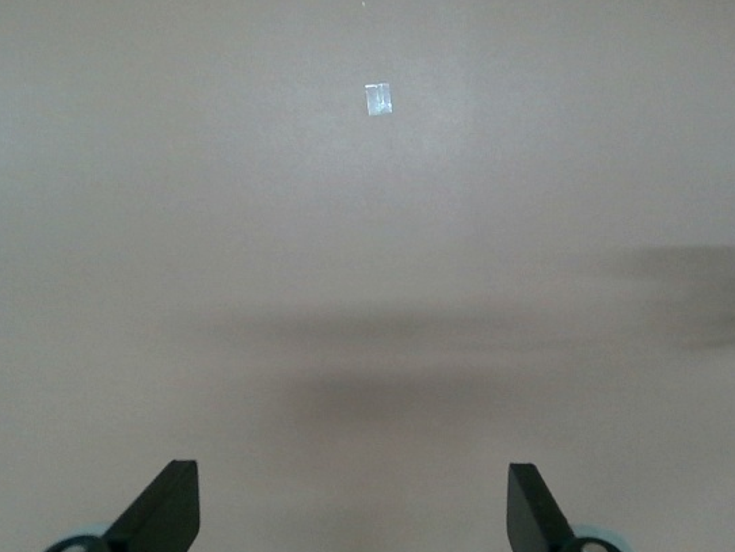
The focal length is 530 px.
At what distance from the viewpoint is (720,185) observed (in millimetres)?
532

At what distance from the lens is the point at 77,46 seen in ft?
1.788

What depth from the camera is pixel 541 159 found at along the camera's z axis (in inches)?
21.20

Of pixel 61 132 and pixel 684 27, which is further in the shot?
pixel 61 132

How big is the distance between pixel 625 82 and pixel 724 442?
421mm

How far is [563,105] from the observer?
20.79 inches

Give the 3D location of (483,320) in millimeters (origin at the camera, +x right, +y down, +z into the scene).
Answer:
(127, 49, 573)

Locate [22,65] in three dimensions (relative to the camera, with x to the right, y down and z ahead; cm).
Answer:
(-35.6, -21.7, 55.2)

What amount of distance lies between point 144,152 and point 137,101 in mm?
52

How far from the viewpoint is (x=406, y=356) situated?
0.585 meters

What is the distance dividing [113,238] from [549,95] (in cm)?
48.6

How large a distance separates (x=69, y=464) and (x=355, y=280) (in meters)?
0.409

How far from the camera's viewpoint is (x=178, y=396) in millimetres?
609

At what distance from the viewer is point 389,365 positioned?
58.8cm

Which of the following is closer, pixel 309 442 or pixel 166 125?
pixel 166 125

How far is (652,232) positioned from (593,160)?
101mm

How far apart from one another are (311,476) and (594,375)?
1.134 ft

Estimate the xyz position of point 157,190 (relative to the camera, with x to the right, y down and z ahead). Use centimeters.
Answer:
(-22.3, -9.1, 56.7)

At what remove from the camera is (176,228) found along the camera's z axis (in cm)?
57.3

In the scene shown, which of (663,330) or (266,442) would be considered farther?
(266,442)

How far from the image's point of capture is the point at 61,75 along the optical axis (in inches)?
21.69
